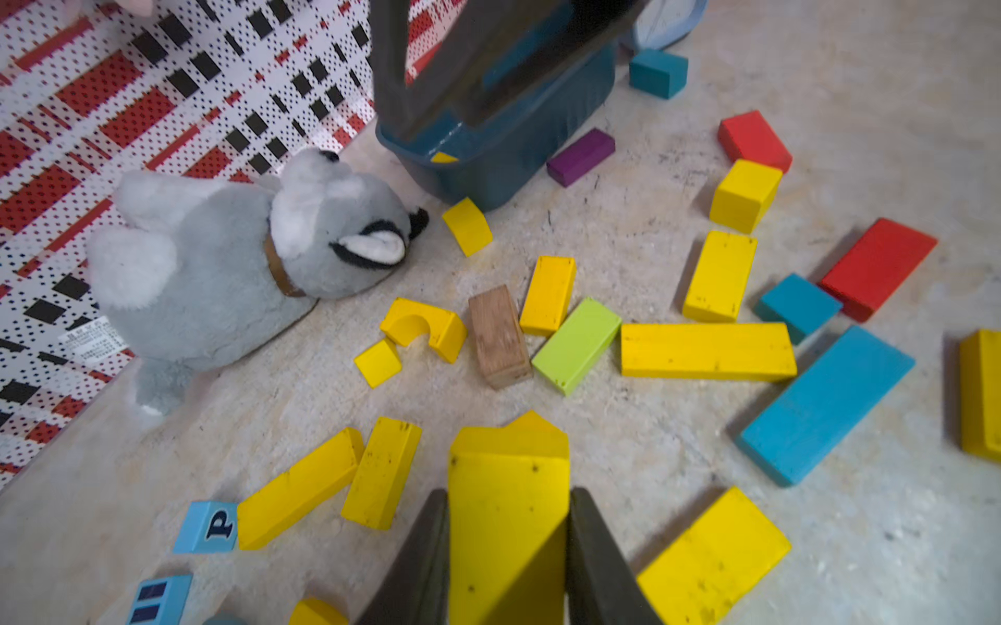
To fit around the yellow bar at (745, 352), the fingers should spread 1.2 inches.
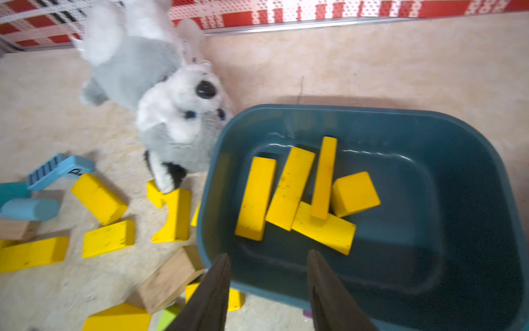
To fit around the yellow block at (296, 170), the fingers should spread 1.2 inches.
